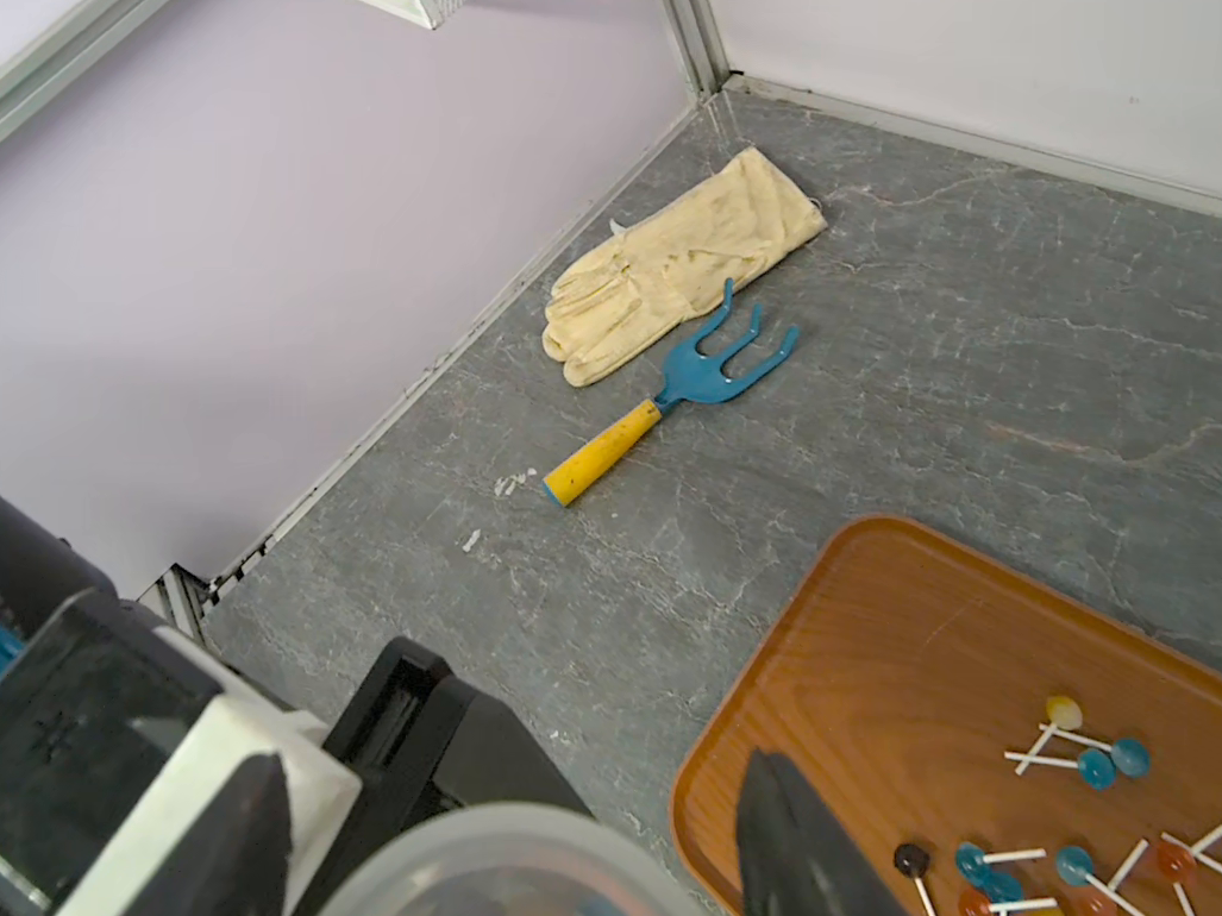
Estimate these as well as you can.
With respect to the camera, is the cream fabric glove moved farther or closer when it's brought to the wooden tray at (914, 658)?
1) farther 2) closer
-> 2
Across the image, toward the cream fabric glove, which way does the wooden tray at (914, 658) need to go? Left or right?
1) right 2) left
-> 2
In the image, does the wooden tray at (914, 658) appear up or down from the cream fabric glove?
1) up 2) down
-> 2
